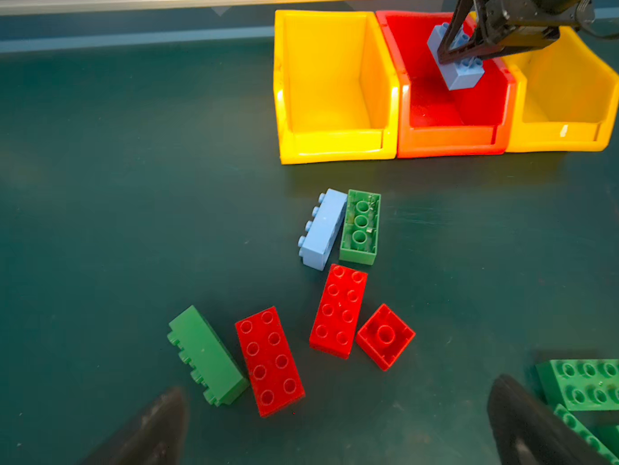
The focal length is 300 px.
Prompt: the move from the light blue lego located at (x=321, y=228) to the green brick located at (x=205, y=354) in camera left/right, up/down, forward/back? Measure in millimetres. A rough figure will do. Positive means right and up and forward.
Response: (-77, -77, -52)

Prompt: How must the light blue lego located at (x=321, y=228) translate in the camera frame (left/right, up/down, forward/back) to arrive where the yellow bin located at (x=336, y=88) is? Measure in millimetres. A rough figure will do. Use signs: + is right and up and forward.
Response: (14, 168, 143)

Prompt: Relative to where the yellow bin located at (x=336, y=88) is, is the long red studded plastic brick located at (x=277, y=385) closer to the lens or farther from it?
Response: closer

